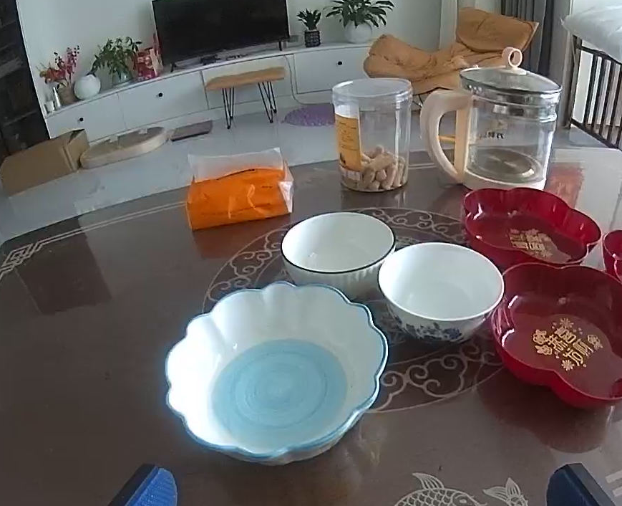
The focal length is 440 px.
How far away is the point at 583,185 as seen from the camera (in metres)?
0.65

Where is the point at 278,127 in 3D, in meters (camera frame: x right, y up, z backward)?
(-0.207, 0.758, -2.589)

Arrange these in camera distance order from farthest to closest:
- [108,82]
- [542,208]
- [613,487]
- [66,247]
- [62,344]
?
[108,82] → [66,247] → [542,208] → [62,344] → [613,487]

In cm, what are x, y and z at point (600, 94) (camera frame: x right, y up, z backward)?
(157.5, 99.4, -200.0)

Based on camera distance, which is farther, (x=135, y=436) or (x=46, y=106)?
(x=46, y=106)

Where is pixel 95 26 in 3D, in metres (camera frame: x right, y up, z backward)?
(-1.520, 1.649, -2.542)

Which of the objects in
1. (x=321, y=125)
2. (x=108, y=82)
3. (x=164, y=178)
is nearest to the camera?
(x=164, y=178)

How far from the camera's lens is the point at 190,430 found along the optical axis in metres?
0.28

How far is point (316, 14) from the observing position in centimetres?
267.4

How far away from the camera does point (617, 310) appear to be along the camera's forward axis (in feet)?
1.22

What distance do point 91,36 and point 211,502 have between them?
3245mm

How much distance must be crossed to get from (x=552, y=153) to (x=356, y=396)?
0.70m

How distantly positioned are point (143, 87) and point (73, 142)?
0.57 meters

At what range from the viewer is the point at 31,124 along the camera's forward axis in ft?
8.86

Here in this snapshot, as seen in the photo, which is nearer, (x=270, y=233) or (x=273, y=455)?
(x=273, y=455)

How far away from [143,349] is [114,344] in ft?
0.14

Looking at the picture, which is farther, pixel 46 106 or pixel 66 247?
pixel 46 106

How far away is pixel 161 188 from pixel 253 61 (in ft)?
3.75

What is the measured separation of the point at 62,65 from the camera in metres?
2.59

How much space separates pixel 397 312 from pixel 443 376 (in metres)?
0.07

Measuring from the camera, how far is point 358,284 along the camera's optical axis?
41.4cm

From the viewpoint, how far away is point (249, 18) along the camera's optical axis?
2657mm

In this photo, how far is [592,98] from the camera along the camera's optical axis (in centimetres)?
208.0
